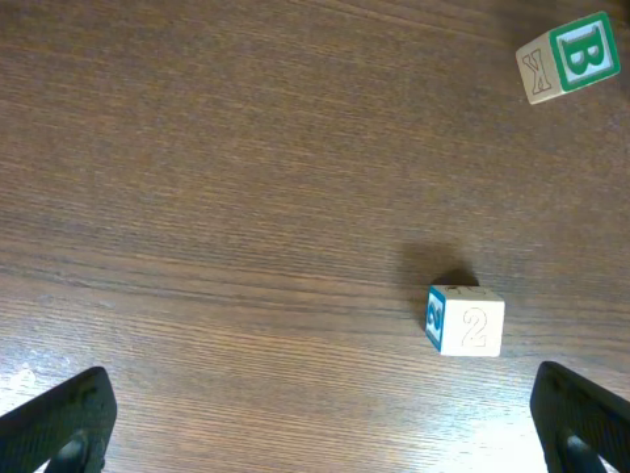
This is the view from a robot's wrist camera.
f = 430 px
Q: Determine whether pixel column 251, row 298 is positioned at a distance of less than 0.1 metres from the camera.
A: No
Q: Would pixel column 368, row 21 be more than 0.11 metres from the camera in this shot?
A: Yes
Q: From where this photo was taken, how far away is pixel column 200, row 270?
A: Pixel column 200, row 270 sits about 0.234 metres away.
Q: quick q: pixel column 246, row 229 under 0.1 metres from the cam?
A: No
Q: i need the depth for pixel column 546, row 276
A: It's about 0.238 metres away.
